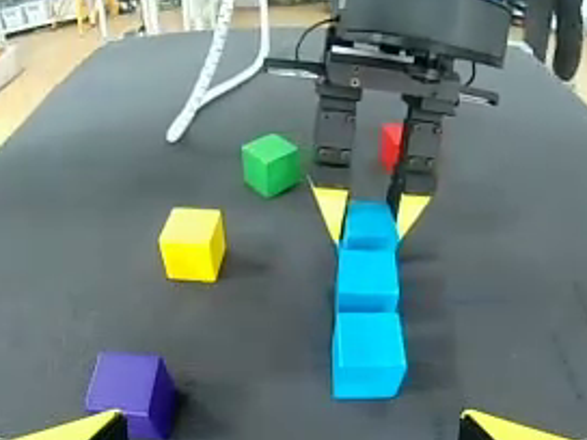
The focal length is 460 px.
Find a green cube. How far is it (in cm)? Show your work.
Pixel: (268, 156)
Edge pixels: (245, 178), (299, 151)
Size in pixels = sqrt((299 - 245)**2 + (178 - 151)**2) = 60 px
True size ~ 4.3 cm
Depth = focal length * true size / size in pixels = 460 * 4.3 / 60 = 33.0 cm
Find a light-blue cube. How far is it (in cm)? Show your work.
Pixel: (370, 344)
Edge pixels: (370, 313), (370, 397)
Size in pixels = 397 - 313 = 84 px
True size ~ 4.0 cm
Depth = focal length * true size / size in pixels = 460 * 4.0 / 84 = 21.9 cm
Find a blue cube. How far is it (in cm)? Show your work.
Pixel: (365, 285)
Edge pixels: (337, 280), (398, 280)
Size in pixels = 398 - 337 = 61 px
True size ~ 3.1 cm
Depth = focal length * true size / size in pixels = 460 * 3.1 / 61 = 23.4 cm
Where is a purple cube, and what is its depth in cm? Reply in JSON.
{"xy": [130, 382], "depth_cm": 18.0}
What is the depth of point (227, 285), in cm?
26.3
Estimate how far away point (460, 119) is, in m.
0.422
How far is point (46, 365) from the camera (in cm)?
21.6
